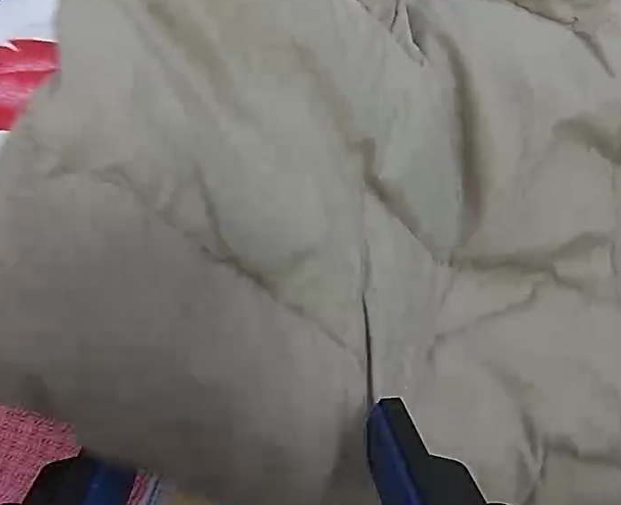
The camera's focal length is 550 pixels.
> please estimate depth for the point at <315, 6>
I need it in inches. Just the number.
6.7
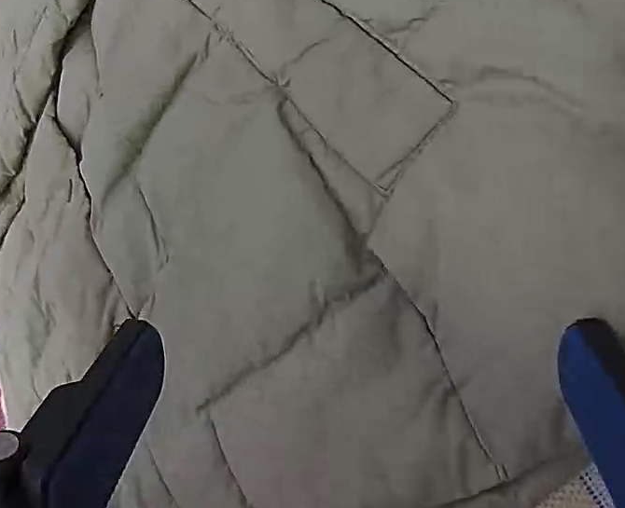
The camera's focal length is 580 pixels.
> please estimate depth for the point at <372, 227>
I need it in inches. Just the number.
6.9
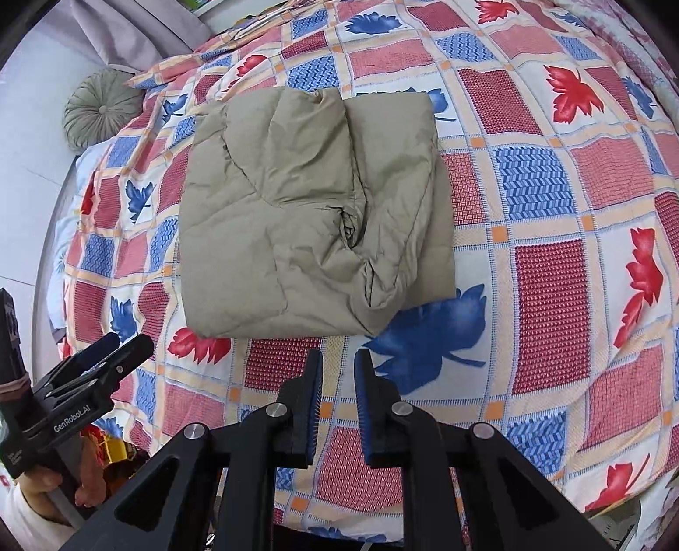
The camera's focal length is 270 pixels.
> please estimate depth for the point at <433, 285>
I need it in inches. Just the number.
9.3
